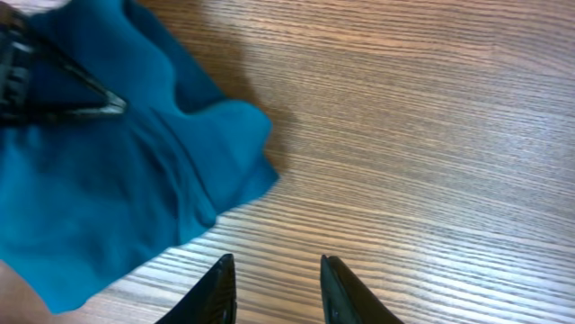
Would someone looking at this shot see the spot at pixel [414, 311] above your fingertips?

No.

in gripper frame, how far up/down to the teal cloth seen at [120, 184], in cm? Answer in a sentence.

Move the gripper 4.5 centimetres down.

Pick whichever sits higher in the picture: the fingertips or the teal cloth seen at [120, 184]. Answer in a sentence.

In the picture, the teal cloth seen at [120, 184] appears higher than the fingertips.

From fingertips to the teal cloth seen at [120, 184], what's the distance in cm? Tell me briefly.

19.6 centimetres.

